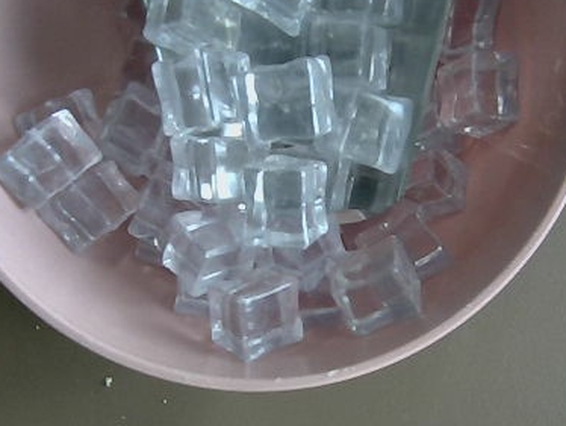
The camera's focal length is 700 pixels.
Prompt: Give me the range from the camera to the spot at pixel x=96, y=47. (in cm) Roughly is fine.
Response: ~28 centimetres.

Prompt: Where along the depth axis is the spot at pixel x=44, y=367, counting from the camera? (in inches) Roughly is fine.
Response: ~12 inches.

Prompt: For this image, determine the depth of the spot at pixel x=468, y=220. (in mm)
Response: ~242 millimetres.

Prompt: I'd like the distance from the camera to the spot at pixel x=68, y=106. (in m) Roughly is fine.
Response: ~0.24 metres.

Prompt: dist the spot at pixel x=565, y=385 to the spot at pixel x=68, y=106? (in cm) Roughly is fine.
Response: ~22 centimetres.

